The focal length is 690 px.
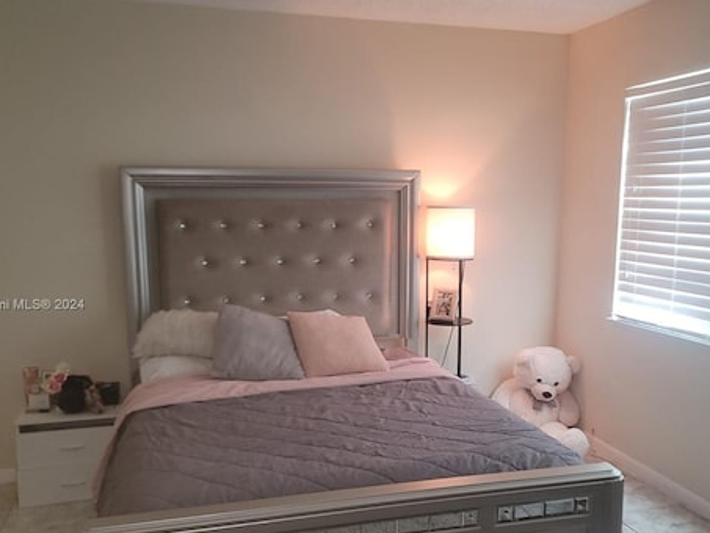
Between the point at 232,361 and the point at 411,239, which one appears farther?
the point at 411,239

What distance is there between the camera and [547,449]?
7.35ft

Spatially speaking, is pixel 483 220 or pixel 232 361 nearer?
pixel 232 361

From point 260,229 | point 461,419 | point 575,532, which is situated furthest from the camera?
point 260,229

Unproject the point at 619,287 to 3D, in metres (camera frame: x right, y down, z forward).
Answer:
(1.44, 0.11, 3.71)

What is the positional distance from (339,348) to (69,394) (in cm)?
132

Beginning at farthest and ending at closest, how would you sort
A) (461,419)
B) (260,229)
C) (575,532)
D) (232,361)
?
(260,229)
(232,361)
(461,419)
(575,532)

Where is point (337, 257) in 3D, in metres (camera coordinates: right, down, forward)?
(-0.09, -0.04, 3.75)

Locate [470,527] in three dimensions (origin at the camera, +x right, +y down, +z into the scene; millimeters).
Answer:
(338, 760, 1970)

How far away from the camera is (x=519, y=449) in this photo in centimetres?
223

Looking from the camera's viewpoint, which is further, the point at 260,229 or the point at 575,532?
the point at 260,229

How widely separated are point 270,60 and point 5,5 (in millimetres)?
1231

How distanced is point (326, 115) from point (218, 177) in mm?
685

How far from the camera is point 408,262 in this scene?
3850 mm

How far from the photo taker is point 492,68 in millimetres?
3998

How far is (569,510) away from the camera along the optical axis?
6.70 feet

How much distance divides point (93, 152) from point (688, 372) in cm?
305

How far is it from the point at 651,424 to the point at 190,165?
105 inches

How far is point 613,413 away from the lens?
3710 millimetres

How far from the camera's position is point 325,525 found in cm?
187

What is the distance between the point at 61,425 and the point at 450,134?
8.31 feet

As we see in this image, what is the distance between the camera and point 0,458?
11.6 feet

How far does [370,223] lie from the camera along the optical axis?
149 inches
